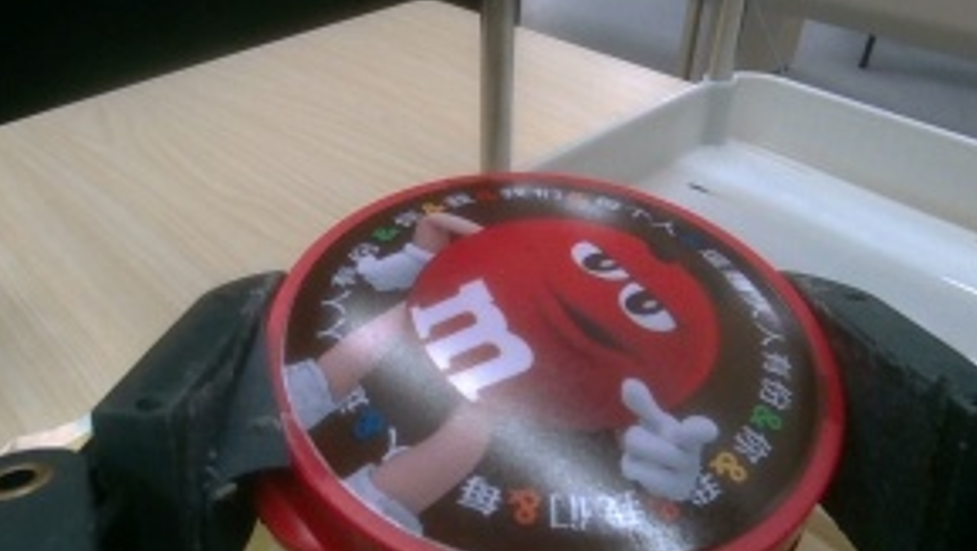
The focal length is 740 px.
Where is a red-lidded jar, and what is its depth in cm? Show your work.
Pixel: (559, 393)
Endpoints: (285, 420), (840, 420)
Size in pixels = 840 - 285 = 555 px
Physical size ~ 5.7 cm
Depth = focal length * physical size / size in pixels = 740 * 5.7 / 555 = 7.6 cm
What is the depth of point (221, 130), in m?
0.50
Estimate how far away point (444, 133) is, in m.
0.49
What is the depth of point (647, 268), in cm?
9.1
